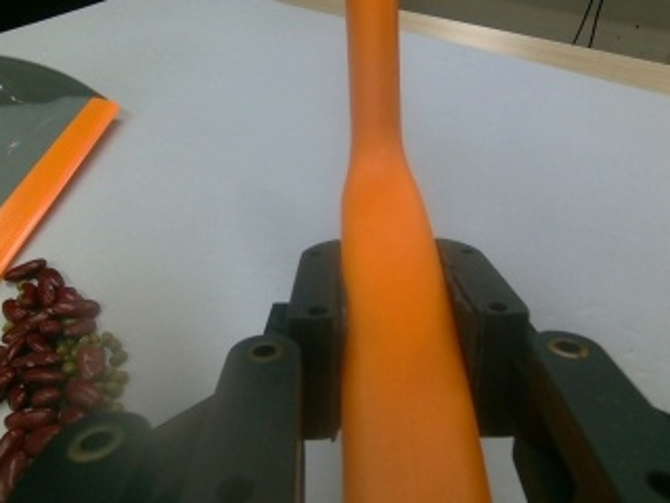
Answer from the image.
As for point (130, 361) and point (405, 401), the farther away is point (130, 361).
Of point (13, 246) and point (497, 327), the lower depth value goes to point (497, 327).
The distance separating point (405, 401) and point (497, 327) is roughly 2.0cm.
